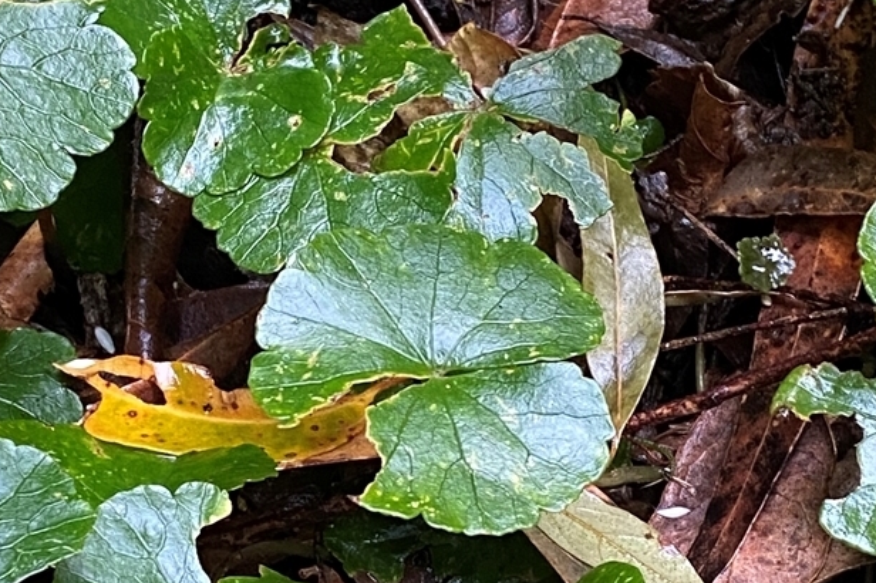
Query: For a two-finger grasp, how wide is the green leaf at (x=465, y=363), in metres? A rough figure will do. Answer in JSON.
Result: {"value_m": 0.08}
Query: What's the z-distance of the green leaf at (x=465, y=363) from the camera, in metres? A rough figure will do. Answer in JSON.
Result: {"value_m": 0.38}
